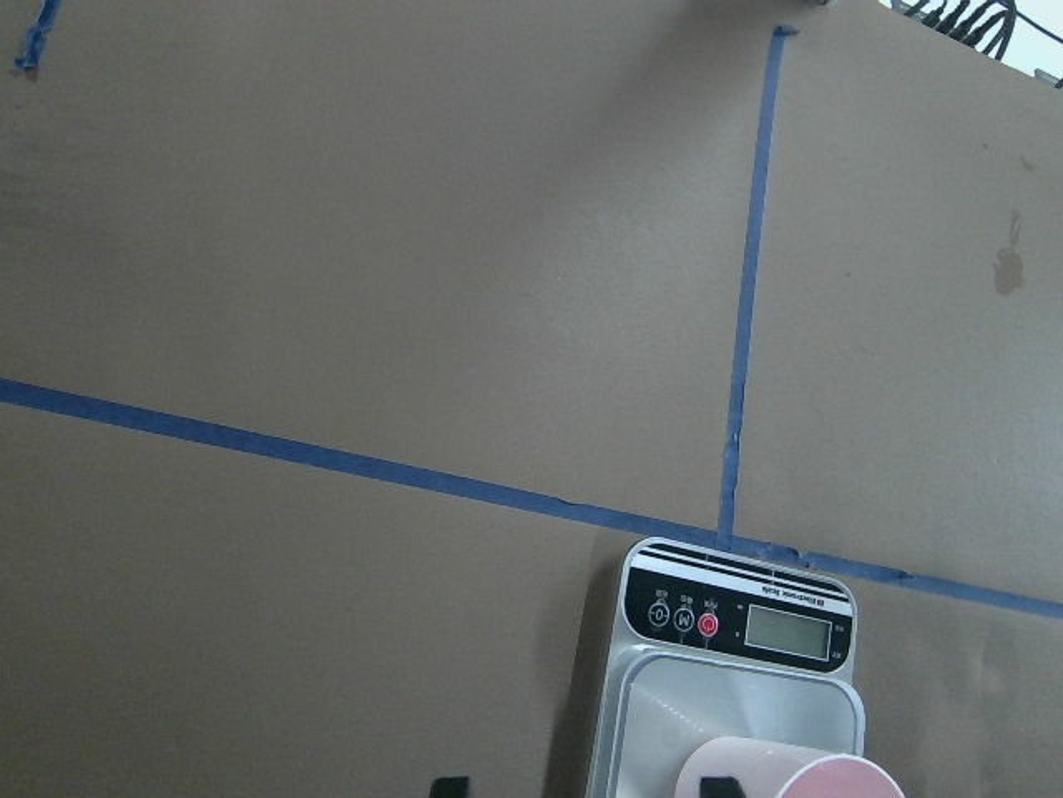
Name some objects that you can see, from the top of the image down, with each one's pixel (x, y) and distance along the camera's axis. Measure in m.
1. blue tape: [35, 37]; 0.360 m
2. blue tape: [12, 393]; 0.333 m
3. silver digital kitchen scale: [705, 644]; 0.404 m

